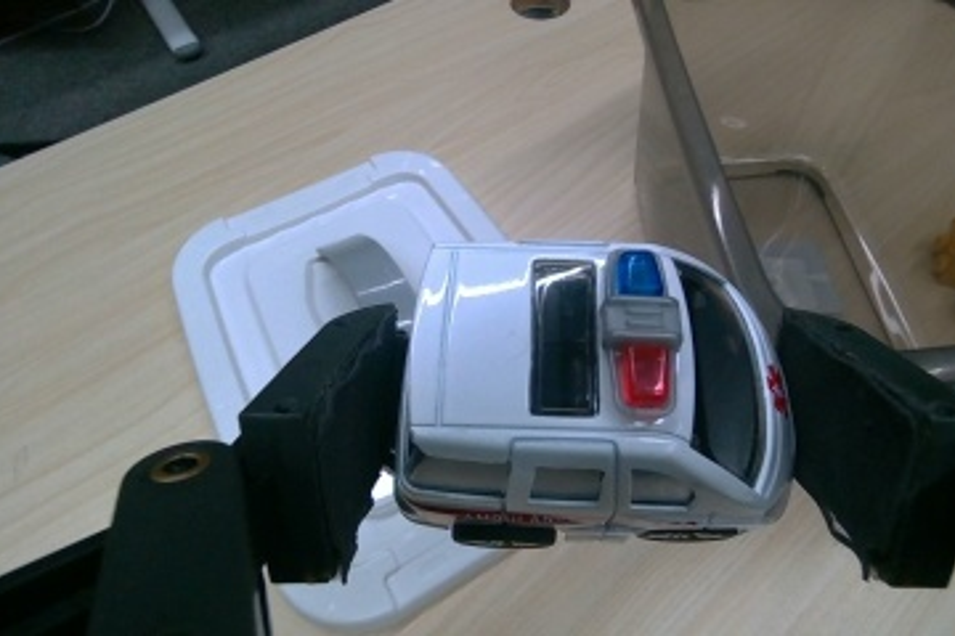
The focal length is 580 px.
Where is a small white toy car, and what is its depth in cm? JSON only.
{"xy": [595, 427], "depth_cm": 7.6}
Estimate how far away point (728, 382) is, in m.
0.087
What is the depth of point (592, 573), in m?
0.243
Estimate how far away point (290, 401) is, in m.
0.069
